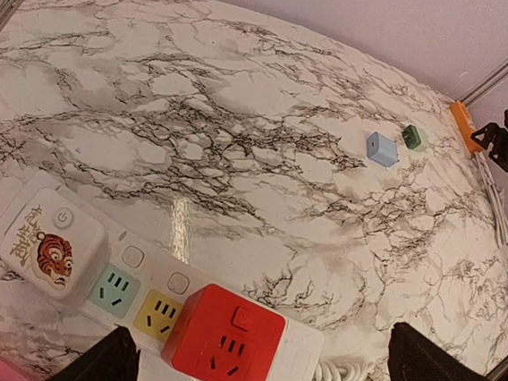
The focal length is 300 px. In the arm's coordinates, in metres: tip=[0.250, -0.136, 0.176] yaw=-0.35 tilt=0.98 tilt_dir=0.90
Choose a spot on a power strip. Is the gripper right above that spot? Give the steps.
Power strip: at (109, 273)
Going straight down, the gripper lands at: (203, 340)
Error right in the image ~ -0.062 m
Error up in the image ~ 0.044 m
Image right, in the arm's axes = (cos(yaw), sin(yaw)) = (cos(-0.35), sin(-0.35)) = (0.939, -0.343)
Image up, in the arm's axes = (-sin(yaw), cos(yaw)) = (0.343, 0.939)
Move = error right * image right + error up * image up = -0.062 * (0.939, -0.343) + 0.044 * (0.343, 0.939) = (-0.043, 0.063) m
Target = tip + move = (0.250, -0.136) + (-0.043, 0.063) = (0.207, -0.073) m
Length of the move = sqrt((-0.043)**2 + 0.063**2) = 0.076 m
Lined up (within 0.02 m)? 0.076 >= 0.02, so no
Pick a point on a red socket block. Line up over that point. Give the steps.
Red socket block: at (223, 342)
Going straight down, the gripper lands at: (203, 340)
Error right in the image ~ 0.013 m
Error up in the image ~ 0.000 m
Image right, in the arm's axes = (cos(yaw), sin(yaw)) = (cos(-0.35), sin(-0.35)) = (0.939, -0.343)
Image up, in the arm's axes = (-sin(yaw), cos(yaw)) = (0.343, 0.939)
Move = error right * image right + error up * image up = 0.013 * (0.939, -0.343) + 0.000 * (0.343, 0.939) = (0.012, -0.004) m
Target = tip + move = (0.250, -0.136) + (0.012, -0.004) = (0.262, -0.140) m
Length of the move = sqrt(0.012**2 + (-0.004)**2) = 0.013 m
Lined up to begin with (within 0.02 m)? 0.013 < 0.02, so yes
